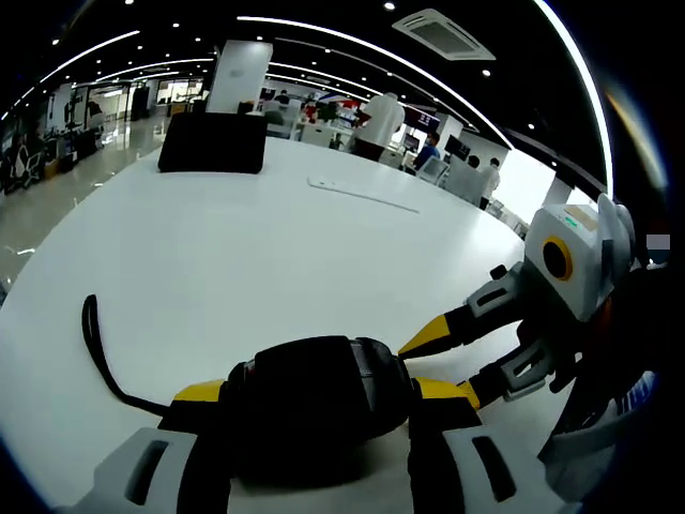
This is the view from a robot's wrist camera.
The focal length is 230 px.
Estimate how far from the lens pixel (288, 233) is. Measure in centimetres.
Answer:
27.5 centimetres
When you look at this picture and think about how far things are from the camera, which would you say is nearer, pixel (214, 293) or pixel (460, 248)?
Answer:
pixel (214, 293)
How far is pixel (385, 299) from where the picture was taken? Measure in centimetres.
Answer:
23.3 centimetres
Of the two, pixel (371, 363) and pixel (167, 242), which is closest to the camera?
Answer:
pixel (371, 363)
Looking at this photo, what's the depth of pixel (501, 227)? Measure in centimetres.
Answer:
79.1 centimetres
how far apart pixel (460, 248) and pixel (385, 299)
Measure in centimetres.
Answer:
27.9 centimetres
